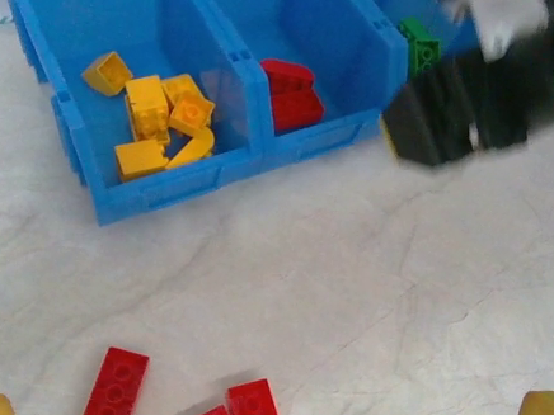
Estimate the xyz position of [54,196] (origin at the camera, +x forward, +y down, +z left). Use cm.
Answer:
(44.6, -1.0, 20.3)

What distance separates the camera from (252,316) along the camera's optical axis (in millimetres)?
424

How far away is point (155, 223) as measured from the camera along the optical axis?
0.452 m

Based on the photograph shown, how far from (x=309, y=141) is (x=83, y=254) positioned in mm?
227

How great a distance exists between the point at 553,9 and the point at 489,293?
0.303 m

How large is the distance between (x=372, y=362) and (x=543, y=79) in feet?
0.857

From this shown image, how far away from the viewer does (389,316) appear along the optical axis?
0.450 meters

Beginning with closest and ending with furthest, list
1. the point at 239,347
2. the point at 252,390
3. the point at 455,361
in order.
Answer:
the point at 252,390, the point at 239,347, the point at 455,361

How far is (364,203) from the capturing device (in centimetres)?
51.1

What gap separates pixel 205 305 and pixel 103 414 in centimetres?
11.8

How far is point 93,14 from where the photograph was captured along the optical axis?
50.3cm

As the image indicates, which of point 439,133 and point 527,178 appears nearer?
point 439,133

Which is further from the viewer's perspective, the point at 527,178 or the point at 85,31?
the point at 527,178

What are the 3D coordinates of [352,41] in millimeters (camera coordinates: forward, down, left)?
(515, -168, -76)

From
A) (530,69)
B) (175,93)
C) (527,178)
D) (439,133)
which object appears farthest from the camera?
(527,178)

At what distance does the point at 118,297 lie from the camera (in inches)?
16.10

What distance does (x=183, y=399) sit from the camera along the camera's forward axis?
37.7 centimetres

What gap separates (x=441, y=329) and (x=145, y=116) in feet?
1.085

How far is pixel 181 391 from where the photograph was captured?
1.244 feet

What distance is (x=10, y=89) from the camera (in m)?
0.500

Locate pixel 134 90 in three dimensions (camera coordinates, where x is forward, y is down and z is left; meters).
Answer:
(0.456, -0.106, 0.130)

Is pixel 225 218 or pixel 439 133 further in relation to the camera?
pixel 225 218

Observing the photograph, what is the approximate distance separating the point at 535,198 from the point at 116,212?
1.471ft
